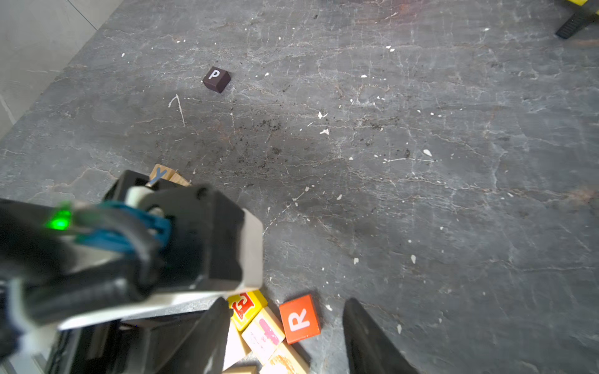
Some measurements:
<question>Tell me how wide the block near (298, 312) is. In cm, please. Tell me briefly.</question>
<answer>Best guess: 3.1cm.</answer>
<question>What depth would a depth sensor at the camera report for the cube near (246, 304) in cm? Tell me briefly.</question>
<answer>Around 19.3cm.</answer>
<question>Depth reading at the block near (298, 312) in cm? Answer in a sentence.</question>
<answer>Its depth is about 18.5cm.</answer>
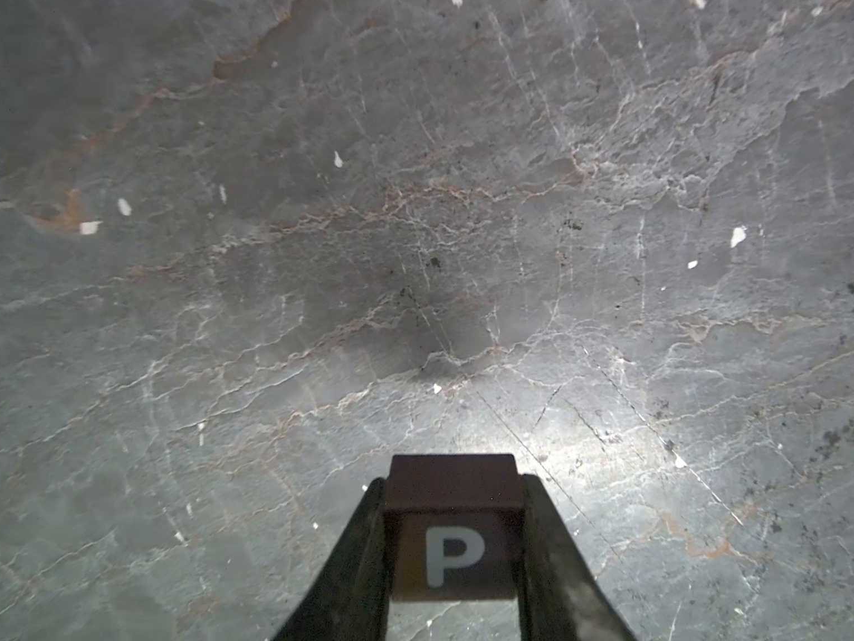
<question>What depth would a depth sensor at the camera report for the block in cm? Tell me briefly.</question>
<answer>Around 7.9cm.</answer>
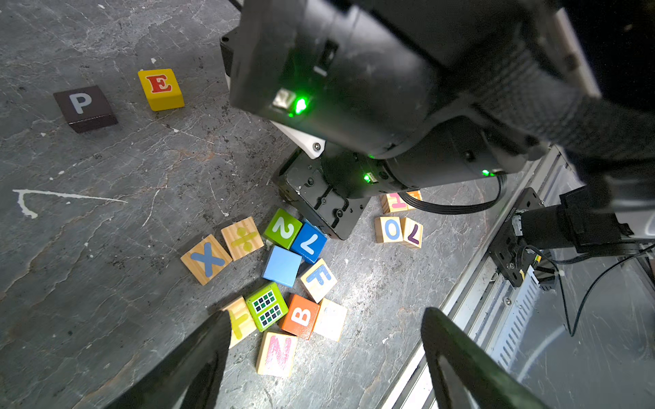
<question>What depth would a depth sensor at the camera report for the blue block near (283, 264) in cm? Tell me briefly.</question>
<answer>Around 22.1cm.</answer>
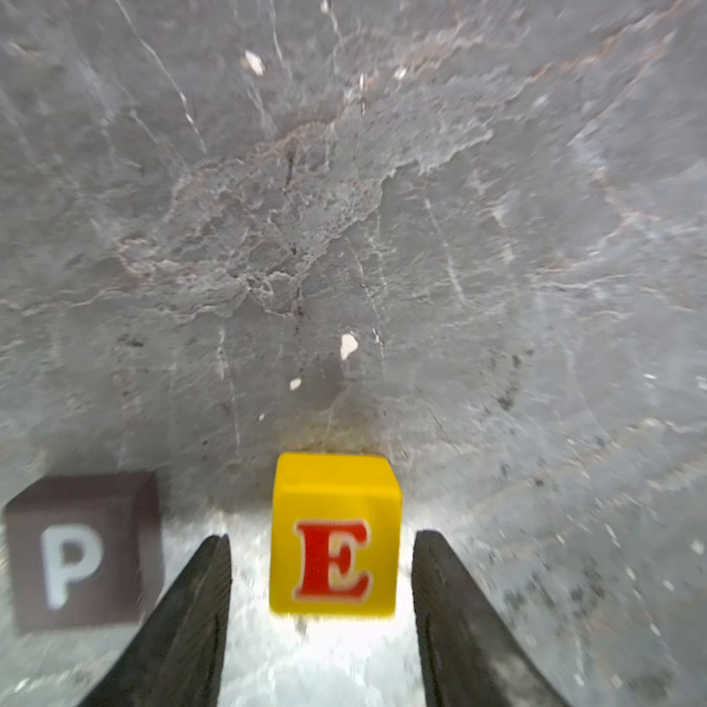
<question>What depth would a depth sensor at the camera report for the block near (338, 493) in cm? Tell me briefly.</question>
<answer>Around 9.7cm.</answer>
